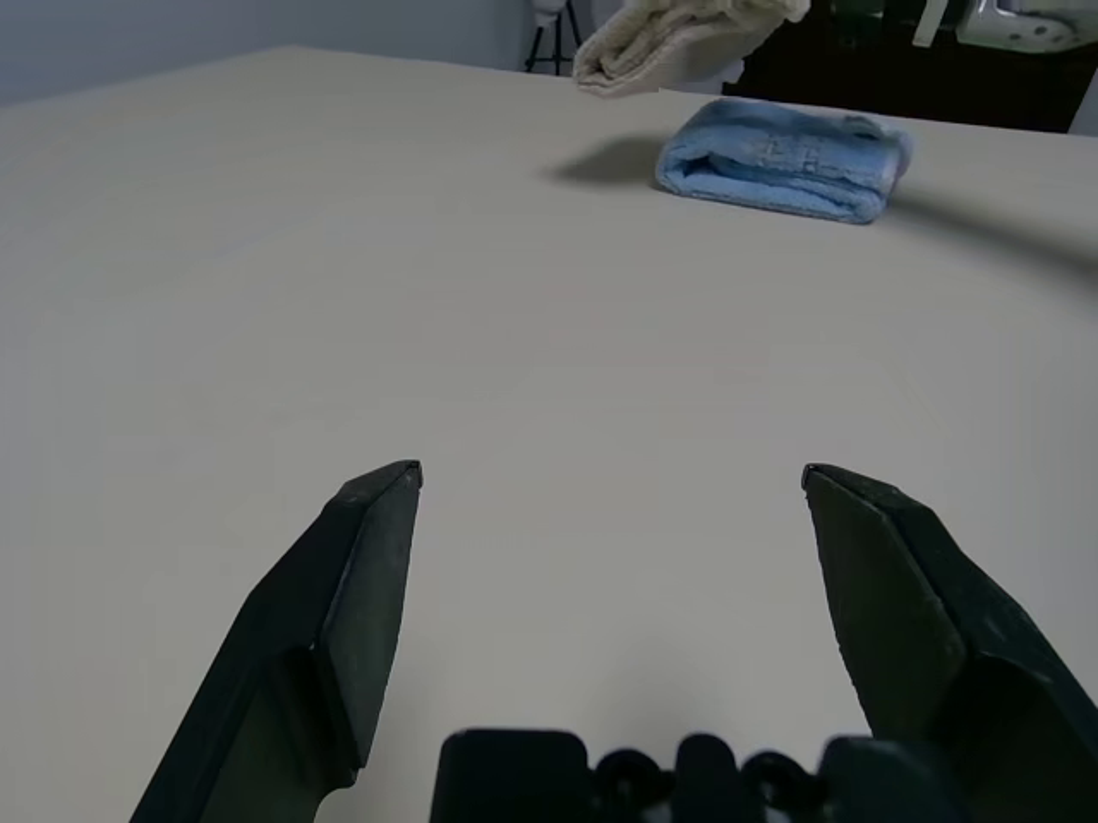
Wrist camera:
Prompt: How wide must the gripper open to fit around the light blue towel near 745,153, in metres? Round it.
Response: 0.08 m

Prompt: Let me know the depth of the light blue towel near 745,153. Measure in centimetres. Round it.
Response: 52 cm

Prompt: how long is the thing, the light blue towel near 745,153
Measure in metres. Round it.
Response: 0.18 m

